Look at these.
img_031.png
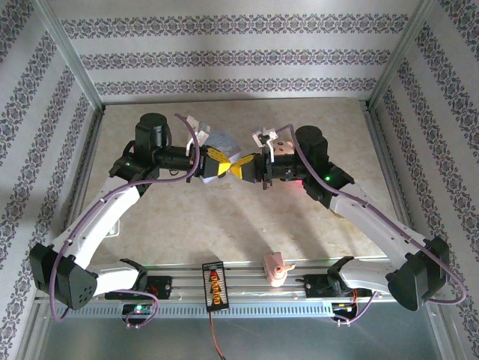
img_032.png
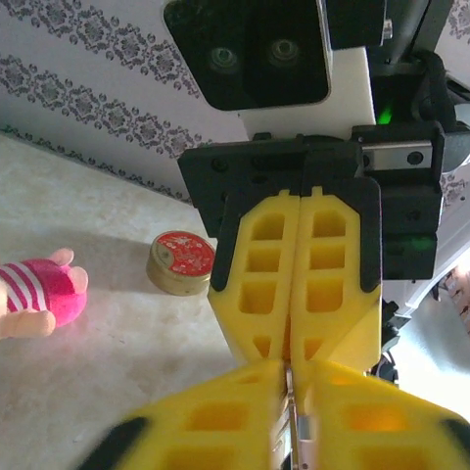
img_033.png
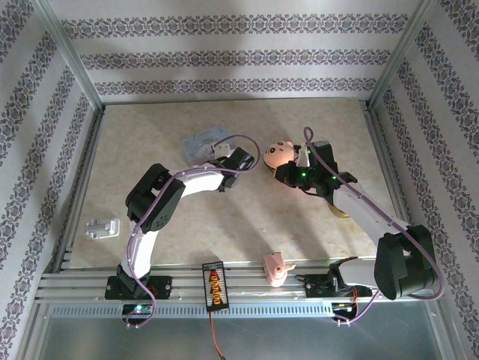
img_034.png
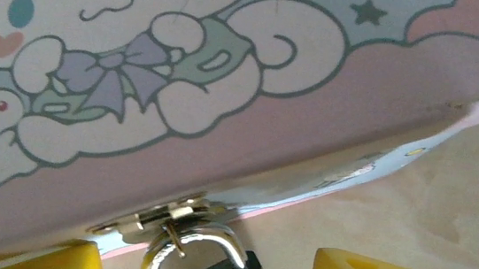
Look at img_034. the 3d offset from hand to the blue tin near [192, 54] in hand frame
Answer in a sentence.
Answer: The move that takes the tool tip to the blue tin near [192, 54], in its own frame, is 3 millimetres to the left, 58 millimetres up and 6 millimetres back.
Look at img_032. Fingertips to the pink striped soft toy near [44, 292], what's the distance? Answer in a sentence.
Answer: From the fingertips, the distance to the pink striped soft toy near [44, 292] comes to 393 millimetres.
